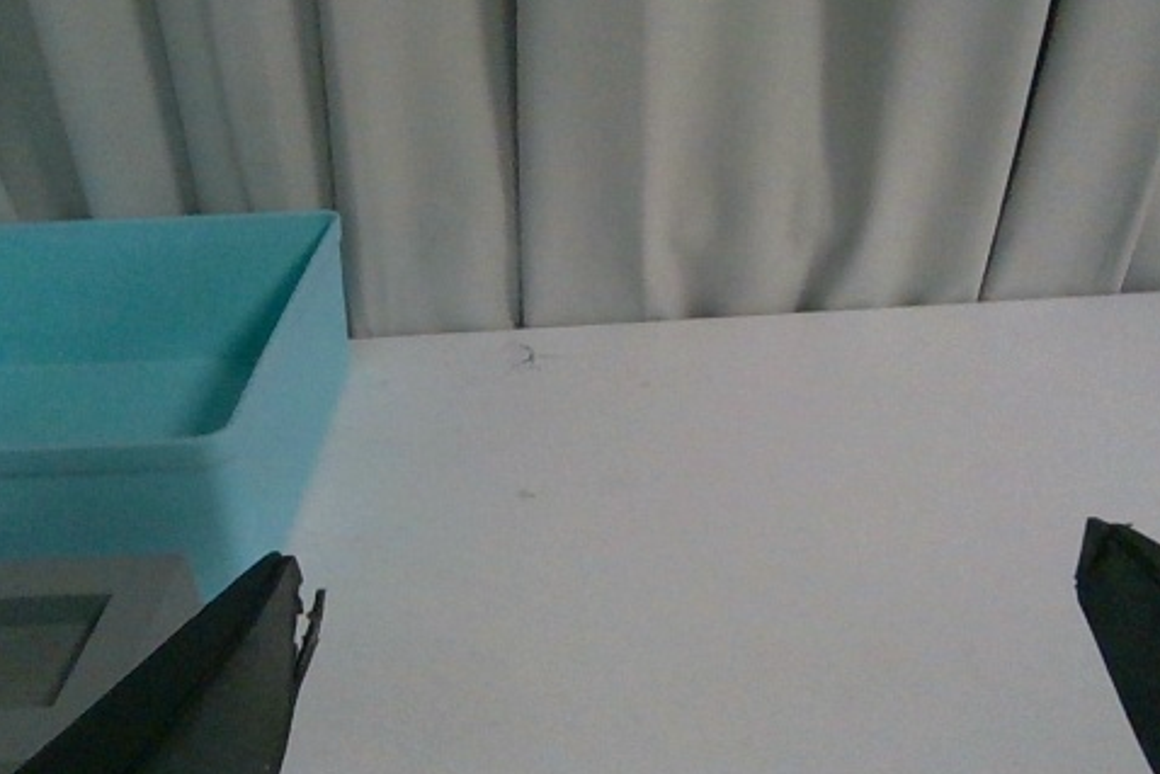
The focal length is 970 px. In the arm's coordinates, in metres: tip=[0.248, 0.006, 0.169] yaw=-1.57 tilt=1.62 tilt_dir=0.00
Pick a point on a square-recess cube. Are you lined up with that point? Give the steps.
Square-recess cube: at (15, 646)
Spot straight below the gripper: below the image
Gap right in the image ~ -0.219 m
Gap up in the image ~ 0.179 m
Image right, in the arm's axes = (cos(yaw), sin(yaw)) = (cos(-1.57), sin(-1.57)) = (0.001, -1.000)
Image up, in the arm's axes = (-sin(yaw), cos(yaw)) = (1.000, 0.001)
Move = gap right * image right + gap up * image up = -0.219 * (0.001, -1.000) + 0.179 * (1.000, 0.001) = (0.179, 0.219) m
Target = tip + move = (0.248, 0.006) + (0.179, 0.219) = (0.427, 0.225) m
Distance to move = sqrt(0.179**2 + 0.219**2) = 0.283 m
Lined up (within 0.02 m)? 0.283 >= 0.02, so no
